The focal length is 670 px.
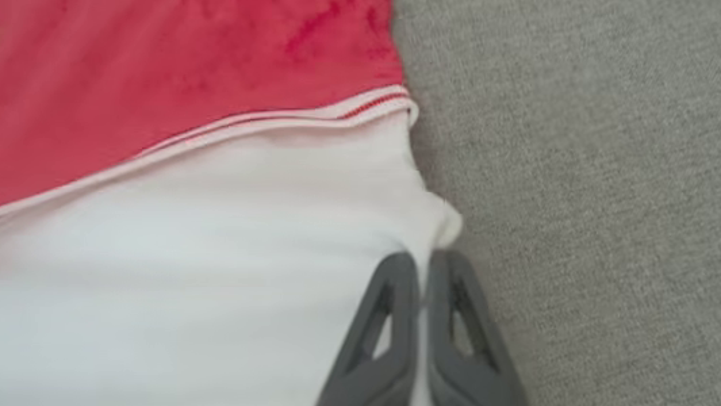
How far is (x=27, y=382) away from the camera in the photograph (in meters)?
0.197

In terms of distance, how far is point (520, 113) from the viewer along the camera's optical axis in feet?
0.662

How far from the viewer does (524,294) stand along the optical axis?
182mm

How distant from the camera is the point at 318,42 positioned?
22.3 cm

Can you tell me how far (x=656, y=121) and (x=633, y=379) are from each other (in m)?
0.076

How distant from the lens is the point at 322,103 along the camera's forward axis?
0.208 m

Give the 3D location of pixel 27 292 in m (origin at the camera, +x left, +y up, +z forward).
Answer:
(0.095, -0.026, 0.203)

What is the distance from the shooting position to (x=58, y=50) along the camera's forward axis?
24.3 cm

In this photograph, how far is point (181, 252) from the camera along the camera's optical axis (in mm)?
191

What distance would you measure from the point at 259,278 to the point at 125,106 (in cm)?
8.0

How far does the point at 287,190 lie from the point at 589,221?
0.086 metres

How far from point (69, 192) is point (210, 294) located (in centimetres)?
5.7

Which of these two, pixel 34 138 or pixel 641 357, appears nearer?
pixel 641 357

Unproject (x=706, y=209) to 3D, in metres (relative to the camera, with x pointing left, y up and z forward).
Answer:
(-0.097, -0.001, 0.176)

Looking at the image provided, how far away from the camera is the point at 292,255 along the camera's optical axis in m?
0.179

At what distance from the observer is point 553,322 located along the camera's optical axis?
7.00 inches

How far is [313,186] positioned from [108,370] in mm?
77

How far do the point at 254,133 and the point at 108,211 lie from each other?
4.7cm

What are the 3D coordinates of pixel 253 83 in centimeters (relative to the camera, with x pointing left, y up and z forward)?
(3.3, 3.7, 21.9)
